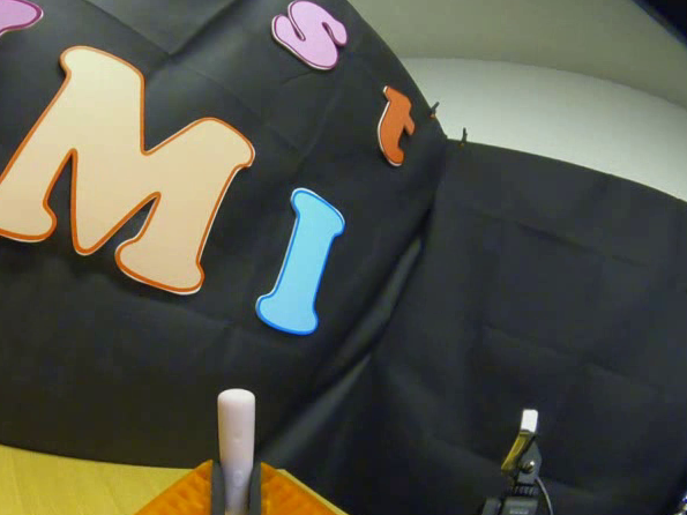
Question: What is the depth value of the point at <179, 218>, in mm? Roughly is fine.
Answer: about 485 mm

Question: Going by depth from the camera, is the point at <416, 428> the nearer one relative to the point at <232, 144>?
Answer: no

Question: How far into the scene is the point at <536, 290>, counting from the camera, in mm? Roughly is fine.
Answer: about 875 mm

